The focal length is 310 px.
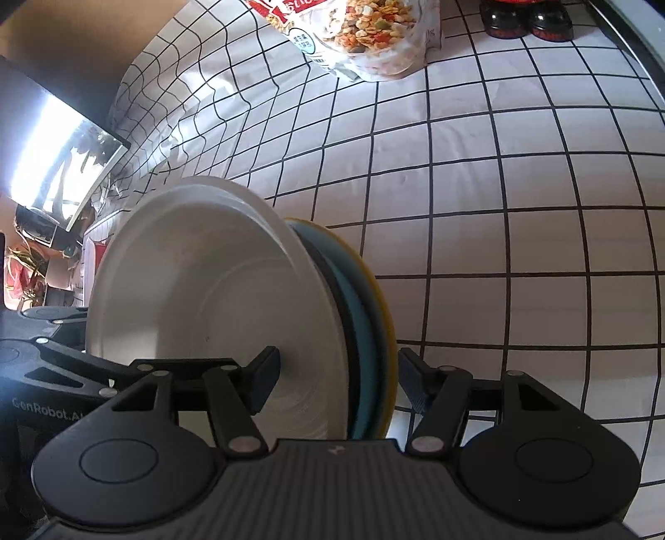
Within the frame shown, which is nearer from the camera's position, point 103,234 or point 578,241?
point 578,241

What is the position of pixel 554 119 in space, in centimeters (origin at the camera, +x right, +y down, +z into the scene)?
(14.8, -10.9, 15.1)

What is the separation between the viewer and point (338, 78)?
28.0 centimetres

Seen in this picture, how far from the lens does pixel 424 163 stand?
20.0cm

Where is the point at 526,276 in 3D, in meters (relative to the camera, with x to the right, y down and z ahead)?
(0.104, -0.002, 0.147)

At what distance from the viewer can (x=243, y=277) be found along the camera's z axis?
0.484 ft

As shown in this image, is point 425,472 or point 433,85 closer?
point 425,472

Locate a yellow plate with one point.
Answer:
(384, 315)

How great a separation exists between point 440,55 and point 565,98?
0.400ft

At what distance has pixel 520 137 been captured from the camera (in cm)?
16.3

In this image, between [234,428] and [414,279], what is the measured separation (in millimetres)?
146

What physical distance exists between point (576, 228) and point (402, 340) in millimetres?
124

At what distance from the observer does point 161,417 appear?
0.061 metres

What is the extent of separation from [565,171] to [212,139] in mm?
439

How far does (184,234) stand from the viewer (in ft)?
0.409

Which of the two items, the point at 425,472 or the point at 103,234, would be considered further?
the point at 103,234

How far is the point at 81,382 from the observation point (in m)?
0.081

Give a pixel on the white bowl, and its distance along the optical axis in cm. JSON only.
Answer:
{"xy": [216, 299], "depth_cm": 15.2}

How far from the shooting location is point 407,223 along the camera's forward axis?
0.197 meters

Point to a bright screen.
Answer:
(62,153)
